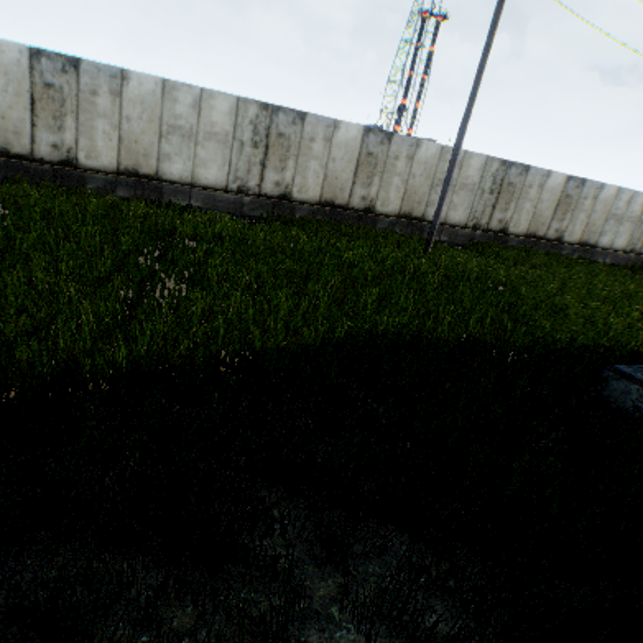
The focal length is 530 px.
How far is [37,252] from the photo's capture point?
869 cm

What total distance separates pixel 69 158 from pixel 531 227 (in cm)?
1998

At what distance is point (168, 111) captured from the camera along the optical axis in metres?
17.0

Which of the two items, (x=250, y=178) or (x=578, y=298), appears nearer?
(x=578, y=298)

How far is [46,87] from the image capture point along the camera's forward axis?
50.2 ft

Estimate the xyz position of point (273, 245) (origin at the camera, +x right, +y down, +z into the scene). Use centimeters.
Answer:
(-130, -190, 1400)

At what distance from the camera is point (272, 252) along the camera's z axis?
1300 centimetres

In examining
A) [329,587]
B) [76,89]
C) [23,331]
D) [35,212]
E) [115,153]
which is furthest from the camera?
[115,153]

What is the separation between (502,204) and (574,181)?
13.6 ft

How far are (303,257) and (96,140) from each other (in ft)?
27.6

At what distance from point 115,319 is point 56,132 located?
12.2 metres

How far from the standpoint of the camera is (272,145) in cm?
1897

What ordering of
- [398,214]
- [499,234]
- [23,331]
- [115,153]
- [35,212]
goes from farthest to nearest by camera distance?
[499,234] > [398,214] > [115,153] > [35,212] > [23,331]

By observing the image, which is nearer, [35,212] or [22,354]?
[22,354]

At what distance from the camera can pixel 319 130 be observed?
19610 mm

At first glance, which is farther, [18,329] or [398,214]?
[398,214]

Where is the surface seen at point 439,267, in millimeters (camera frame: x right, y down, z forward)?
(3163, -1391, 15037)

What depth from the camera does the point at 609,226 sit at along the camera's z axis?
28510mm

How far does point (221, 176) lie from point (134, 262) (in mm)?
9730

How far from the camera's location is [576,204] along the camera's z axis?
26878 millimetres

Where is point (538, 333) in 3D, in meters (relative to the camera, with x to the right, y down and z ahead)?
(4.08, 0.28, 10.47)

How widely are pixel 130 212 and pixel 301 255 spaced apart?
14.9 ft

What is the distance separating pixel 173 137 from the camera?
56.9ft
